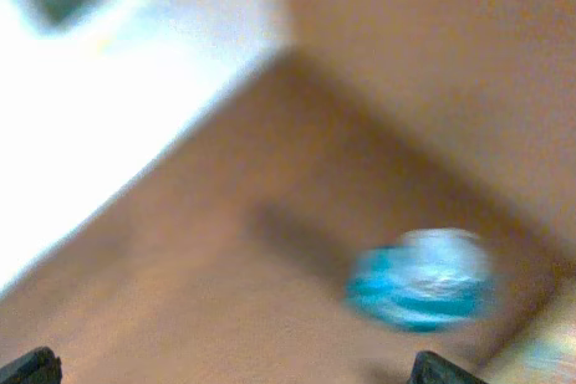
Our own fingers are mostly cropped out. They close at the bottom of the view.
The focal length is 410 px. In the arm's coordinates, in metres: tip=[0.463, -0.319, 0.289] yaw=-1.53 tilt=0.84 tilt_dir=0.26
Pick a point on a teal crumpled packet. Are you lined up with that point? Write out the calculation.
Teal crumpled packet: at (421, 280)
Going straight down, the gripper lands at: (309, 382)
Offset right in the image ≈ 0.097 m
Offset up in the image ≈ 0.077 m
Image right, in the arm's axes = (cos(yaw), sin(yaw)) = (cos(-1.53), sin(-1.53)) = (0.041, -0.999)
Image up, in the arm's axes = (-sin(yaw), cos(yaw)) = (0.999, 0.041)
Move = offset right × image right + offset up × image up = 0.097 × (0.041, -0.999) + 0.077 × (0.999, 0.041) = (0.081, -0.094) m
New position = tip + move = (0.463, -0.319) + (0.081, -0.094) = (0.544, -0.413) m
Length of the move = √(0.081² + (-0.094)²) = 0.124 m
Lined up (within 0.02 m)? 0.124 ≥ 0.02, so no
